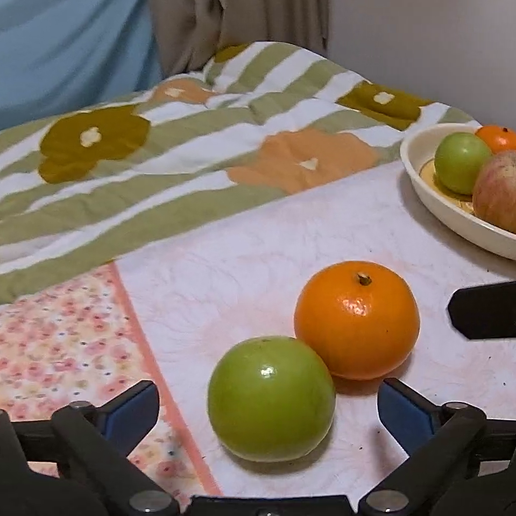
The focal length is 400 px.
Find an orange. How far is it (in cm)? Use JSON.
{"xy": [357, 312], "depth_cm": 17.3}
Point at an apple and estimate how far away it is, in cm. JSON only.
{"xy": [270, 395], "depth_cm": 14.7}
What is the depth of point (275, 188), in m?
0.640
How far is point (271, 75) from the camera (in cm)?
98.2
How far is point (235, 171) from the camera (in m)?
0.681
